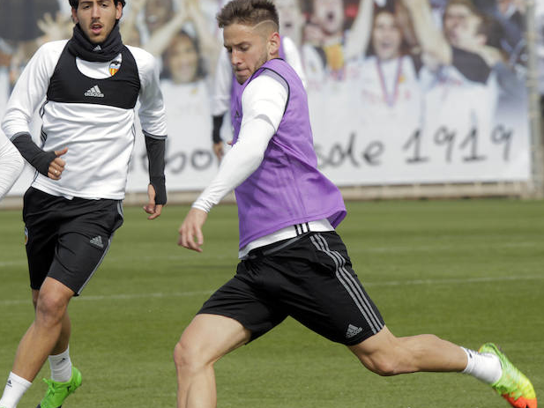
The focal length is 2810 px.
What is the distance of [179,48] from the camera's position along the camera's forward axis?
71079mm

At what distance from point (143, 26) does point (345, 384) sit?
55.3 metres

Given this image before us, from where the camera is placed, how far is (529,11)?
2888 inches

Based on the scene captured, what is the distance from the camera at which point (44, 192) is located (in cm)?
1462

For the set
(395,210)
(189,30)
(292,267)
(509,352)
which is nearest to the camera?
(292,267)

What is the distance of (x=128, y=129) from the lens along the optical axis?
14.9 metres

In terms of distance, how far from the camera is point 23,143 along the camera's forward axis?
1395 cm

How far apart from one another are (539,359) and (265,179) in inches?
262

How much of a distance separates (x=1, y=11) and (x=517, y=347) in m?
53.0

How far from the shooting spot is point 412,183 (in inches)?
2842

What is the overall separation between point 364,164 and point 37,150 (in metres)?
58.0

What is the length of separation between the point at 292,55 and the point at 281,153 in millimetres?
10846

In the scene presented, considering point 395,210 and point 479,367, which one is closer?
point 479,367

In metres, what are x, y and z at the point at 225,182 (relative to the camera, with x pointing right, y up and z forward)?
(-0.18, 0.08, 10.70)

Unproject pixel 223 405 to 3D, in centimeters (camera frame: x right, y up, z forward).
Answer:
(-26, -107, 1495)

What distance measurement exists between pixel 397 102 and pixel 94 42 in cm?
5726

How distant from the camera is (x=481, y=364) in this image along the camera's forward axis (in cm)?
1264

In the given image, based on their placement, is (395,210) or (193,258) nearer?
(193,258)

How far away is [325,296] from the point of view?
11.5 m

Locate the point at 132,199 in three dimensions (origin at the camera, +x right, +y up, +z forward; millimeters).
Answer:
(-3540, 112, 71371)

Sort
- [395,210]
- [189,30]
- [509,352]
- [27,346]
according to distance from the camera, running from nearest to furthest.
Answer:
1. [27,346]
2. [509,352]
3. [395,210]
4. [189,30]

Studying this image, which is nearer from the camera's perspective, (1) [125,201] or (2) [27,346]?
(2) [27,346]

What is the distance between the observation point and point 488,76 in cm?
7196
